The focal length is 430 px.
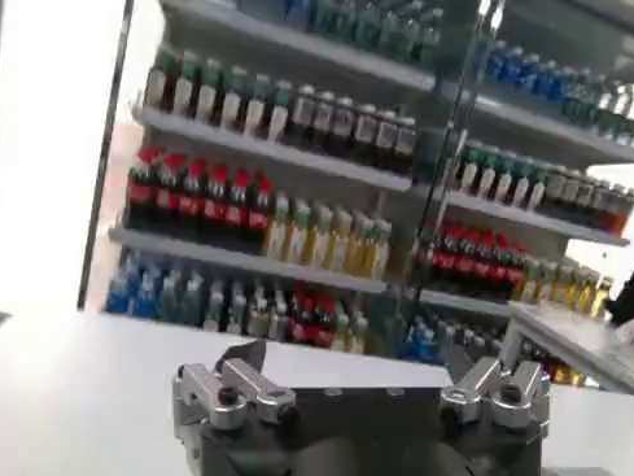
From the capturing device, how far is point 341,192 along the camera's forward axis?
1723 millimetres

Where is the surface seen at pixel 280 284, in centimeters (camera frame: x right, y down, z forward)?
(-13.2, 17.1, 157.3)

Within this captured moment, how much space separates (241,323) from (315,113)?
2.356 feet

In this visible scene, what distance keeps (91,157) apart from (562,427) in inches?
73.62

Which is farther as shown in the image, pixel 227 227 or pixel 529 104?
pixel 529 104

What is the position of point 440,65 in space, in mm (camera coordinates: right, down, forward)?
(409, -573, 1412)

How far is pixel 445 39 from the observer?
4.597ft

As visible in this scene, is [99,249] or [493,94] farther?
[493,94]

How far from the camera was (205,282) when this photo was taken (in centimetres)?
144.7

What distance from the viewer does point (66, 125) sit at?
1766 millimetres

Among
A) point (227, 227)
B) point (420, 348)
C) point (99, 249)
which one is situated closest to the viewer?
point (99, 249)

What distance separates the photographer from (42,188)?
1797 millimetres

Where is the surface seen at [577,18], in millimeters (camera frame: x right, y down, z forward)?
(940, -790, 1512)

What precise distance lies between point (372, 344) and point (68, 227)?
1.37 metres

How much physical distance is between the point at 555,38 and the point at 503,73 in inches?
15.82

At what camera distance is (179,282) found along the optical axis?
138.1 cm

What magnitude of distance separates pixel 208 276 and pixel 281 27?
834mm

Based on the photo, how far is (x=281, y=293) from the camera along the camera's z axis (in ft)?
4.97

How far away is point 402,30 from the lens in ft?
4.56

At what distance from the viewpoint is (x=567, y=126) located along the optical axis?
1503 millimetres

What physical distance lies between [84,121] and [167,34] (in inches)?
21.18

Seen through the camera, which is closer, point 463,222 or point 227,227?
point 227,227

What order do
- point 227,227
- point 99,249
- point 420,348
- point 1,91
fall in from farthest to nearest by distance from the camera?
1. point 1,91
2. point 420,348
3. point 227,227
4. point 99,249
